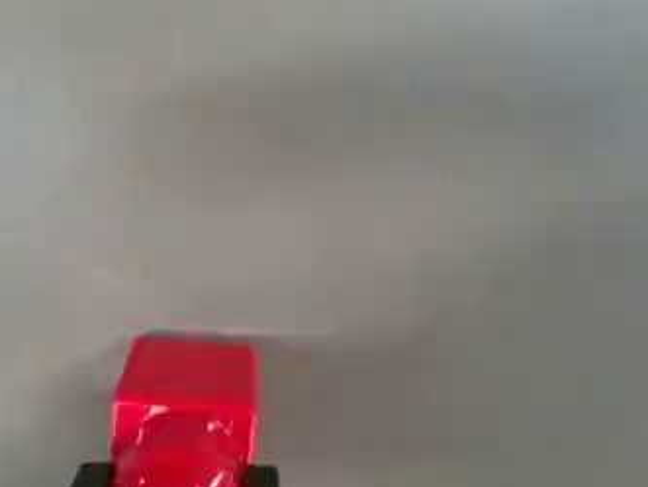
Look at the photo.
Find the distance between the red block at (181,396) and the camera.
16.4 centimetres
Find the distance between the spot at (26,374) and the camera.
18.8 centimetres
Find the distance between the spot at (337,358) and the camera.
19.9 centimetres
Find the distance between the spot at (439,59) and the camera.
19.2 centimetres
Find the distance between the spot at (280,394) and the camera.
19.9 centimetres
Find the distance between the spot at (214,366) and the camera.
18.1 centimetres
